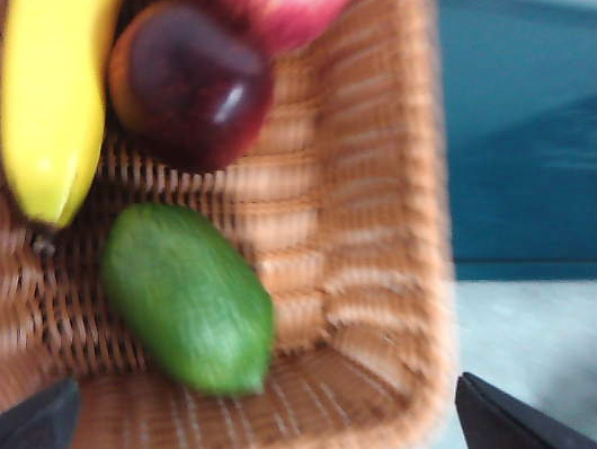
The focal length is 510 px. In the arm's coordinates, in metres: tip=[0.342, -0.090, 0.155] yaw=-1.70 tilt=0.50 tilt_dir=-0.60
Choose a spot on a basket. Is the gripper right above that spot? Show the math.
Basket: pixel (352, 279)
Going straight down, the gripper lands at: (225, 360)
Gap right in the image ≈ 0.063 m
Gap up in the image ≈ 0.033 m
Image right, in the arm's axes = (cos(yaw), sin(yaw)) = (cos(-1.70), sin(-1.70)) = (-0.129, -0.992)
Image up, in the arm's axes = (-sin(yaw), cos(yaw)) = (0.992, -0.129)
Move = gap right × image right + gap up × image up = 0.063 × (-0.129, -0.992) + 0.033 × (0.992, -0.129) = (0.025, -0.067) m
Goal = tip + move = (0.342, -0.090) + (0.025, -0.067) = (0.367, -0.157) m
Distance to move = √(0.025² + (-0.067)²) = 0.072 m
Lined up (within 0.02 m)? 0.072 ≥ 0.02, so no
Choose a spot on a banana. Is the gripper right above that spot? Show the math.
Banana: pixel (53, 97)
Going straight down, the gripper lands at: (225, 360)
Gap right in the image ≈ -0.064 m
Gap up in the image ≈ 0.099 m
Image right, in the arm's axes = (cos(yaw), sin(yaw)) = (cos(-1.70), sin(-1.70)) = (-0.129, -0.992)
Image up, in the arm's axes = (-sin(yaw), cos(yaw)) = (0.992, -0.129)
Move = gap right × image right + gap up × image up = -0.064 × (-0.129, -0.992) + 0.099 × (0.992, -0.129) = (0.106, 0.051) m
Goal = tip + move = (0.342, -0.090) + (0.106, 0.051) = (0.448, -0.039) m
Distance to move = √(0.106² + 0.051²) = 0.118 m
Lined up (within 0.02 m)? 0.118 ≥ 0.02, so no
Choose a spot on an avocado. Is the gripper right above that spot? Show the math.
Avocado: pixel (188, 298)
Going straight down, the gripper lands at: (225, 360)
Gap right in the image ≈ -0.014 m
Gap up in the image ≈ 0.023 m
Image right, in the arm's axes = (cos(yaw), sin(yaw)) = (cos(-1.70), sin(-1.70)) = (-0.129, -0.992)
Image up, in the arm's axes = (-sin(yaw), cos(yaw)) = (0.992, -0.129)
Move = gap right × image right + gap up × image up = -0.014 × (-0.129, -0.992) + 0.023 × (0.992, -0.129) = (0.025, 0.011) m
Goal = tip + move = (0.342, -0.090) + (0.025, 0.011) = (0.367, -0.079) m
Distance to move = √(0.025² + 0.011²) = 0.027 m
Lined up (within 0.02 m)? 0.027 ≥ 0.02, so no
